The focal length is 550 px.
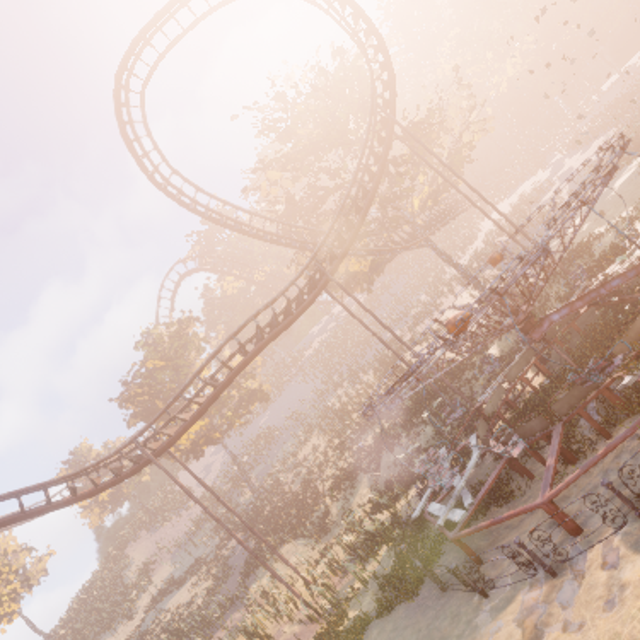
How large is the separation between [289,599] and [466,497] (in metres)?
11.7

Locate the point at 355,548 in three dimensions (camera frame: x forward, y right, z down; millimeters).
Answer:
(21039, 1482, 8901)

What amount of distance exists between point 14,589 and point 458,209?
4506cm

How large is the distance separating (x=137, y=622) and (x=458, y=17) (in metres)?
72.8

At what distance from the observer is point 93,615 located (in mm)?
53247

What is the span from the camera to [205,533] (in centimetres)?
4839

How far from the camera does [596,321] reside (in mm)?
17453

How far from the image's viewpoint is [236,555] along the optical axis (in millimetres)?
37881

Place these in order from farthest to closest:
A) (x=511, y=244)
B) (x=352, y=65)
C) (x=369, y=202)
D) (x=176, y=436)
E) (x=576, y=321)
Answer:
1. (x=511, y=244)
2. (x=352, y=65)
3. (x=369, y=202)
4. (x=176, y=436)
5. (x=576, y=321)

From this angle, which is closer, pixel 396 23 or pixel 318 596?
pixel 318 596

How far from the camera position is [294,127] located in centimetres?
3445

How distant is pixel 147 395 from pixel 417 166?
993 inches

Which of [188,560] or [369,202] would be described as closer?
[369,202]

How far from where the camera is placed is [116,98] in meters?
28.2

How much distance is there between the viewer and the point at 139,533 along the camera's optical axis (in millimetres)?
65186

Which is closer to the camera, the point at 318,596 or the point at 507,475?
the point at 507,475

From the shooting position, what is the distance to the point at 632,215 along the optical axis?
22787 mm

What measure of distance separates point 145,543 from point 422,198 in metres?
46.6

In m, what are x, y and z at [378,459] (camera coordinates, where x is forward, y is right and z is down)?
(28.66, 3.20, 7.42)

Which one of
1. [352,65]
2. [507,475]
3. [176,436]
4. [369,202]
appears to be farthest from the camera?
[352,65]

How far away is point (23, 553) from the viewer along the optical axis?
5660 centimetres

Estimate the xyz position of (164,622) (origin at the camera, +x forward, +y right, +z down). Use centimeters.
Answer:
(3809, -1048, 2076)

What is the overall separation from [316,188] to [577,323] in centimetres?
2300
